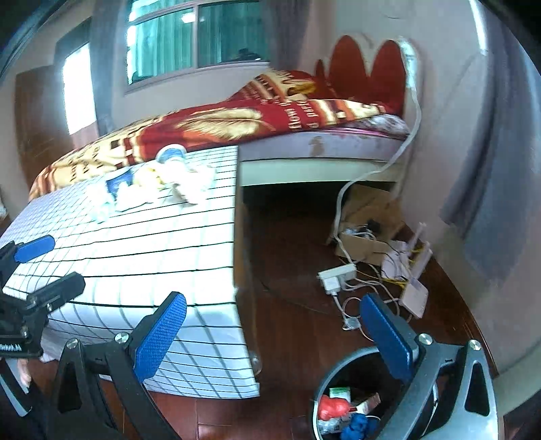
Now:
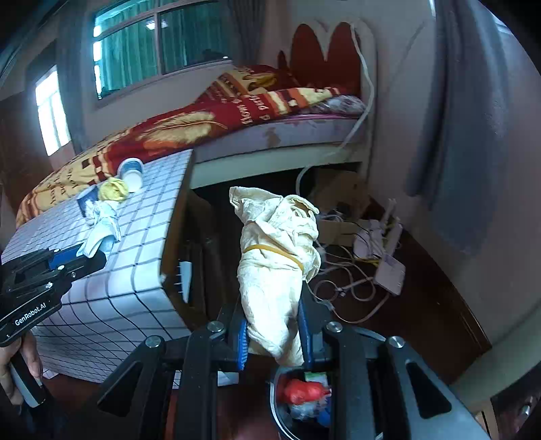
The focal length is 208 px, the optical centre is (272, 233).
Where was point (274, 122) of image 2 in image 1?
[321, 131]
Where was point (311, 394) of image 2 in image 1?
[338, 410]
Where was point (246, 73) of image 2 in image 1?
[285, 77]
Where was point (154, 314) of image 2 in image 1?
[209, 329]
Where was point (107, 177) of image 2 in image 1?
[138, 161]
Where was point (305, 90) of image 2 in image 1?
[352, 103]
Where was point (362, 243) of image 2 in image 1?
[391, 264]
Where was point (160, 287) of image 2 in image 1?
[232, 301]
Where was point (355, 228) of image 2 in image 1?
[386, 248]
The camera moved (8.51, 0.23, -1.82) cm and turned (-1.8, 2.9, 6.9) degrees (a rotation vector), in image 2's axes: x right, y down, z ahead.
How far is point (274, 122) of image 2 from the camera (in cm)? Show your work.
Same point in image 1: (321, 131)
Lens distortion: too large to triangulate
Depth by eye: about 65.7 cm
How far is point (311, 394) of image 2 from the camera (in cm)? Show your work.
Same point in image 1: (338, 410)
Lens distortion: too large to triangulate
Depth by eye: about 33.9 cm
